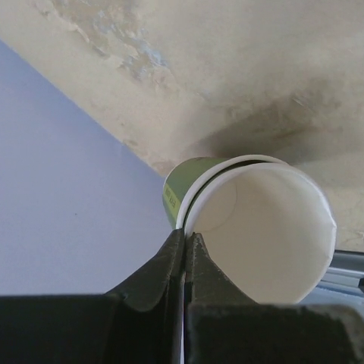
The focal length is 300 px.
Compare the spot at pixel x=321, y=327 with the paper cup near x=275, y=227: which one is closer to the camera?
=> the spot at pixel x=321, y=327
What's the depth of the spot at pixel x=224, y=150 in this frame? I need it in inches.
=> 10.1 in
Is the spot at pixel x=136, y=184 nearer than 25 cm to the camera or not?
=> no
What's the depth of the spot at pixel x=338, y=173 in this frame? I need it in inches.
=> 8.0 in
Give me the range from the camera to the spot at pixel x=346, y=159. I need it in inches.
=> 7.4 in
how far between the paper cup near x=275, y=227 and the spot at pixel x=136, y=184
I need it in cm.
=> 23.4 cm
